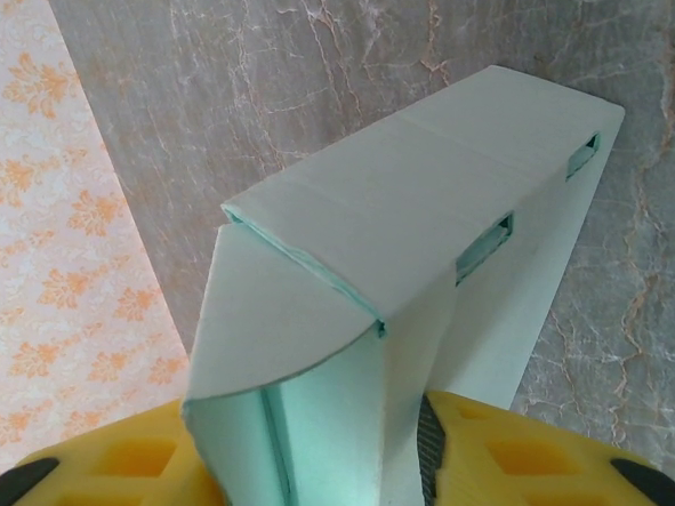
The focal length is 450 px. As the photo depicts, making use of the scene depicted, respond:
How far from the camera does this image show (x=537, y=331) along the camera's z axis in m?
0.168

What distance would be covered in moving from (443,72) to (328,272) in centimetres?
10.6

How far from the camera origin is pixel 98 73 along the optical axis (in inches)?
14.77

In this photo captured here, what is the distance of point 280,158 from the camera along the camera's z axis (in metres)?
0.242

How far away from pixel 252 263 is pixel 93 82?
41.3cm

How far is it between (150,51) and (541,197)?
28.4cm

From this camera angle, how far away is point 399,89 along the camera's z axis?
0.541ft

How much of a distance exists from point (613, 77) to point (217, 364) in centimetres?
12.0

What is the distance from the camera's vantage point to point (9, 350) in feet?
1.615

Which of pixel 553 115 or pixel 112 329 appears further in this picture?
pixel 112 329

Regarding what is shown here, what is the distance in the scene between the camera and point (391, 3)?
0.150 m

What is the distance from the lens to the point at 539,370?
18.5 cm

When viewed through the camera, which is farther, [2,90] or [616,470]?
[2,90]

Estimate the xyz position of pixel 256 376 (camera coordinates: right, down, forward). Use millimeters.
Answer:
(-11, 17, 63)

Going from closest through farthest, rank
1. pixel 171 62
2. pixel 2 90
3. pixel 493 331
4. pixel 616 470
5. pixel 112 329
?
1. pixel 616 470
2. pixel 493 331
3. pixel 171 62
4. pixel 2 90
5. pixel 112 329

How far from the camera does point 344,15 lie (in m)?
0.166

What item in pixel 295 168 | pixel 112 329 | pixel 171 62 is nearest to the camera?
pixel 295 168

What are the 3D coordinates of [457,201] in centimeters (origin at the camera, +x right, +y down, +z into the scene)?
(2.3, -1.0, 8.7)

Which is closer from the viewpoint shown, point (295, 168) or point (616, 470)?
point (616, 470)

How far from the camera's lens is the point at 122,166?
0.453m

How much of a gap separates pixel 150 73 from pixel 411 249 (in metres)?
0.298

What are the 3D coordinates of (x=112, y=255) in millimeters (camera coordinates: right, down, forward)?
(-271, 3, 532)

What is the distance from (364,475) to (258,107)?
0.195 m
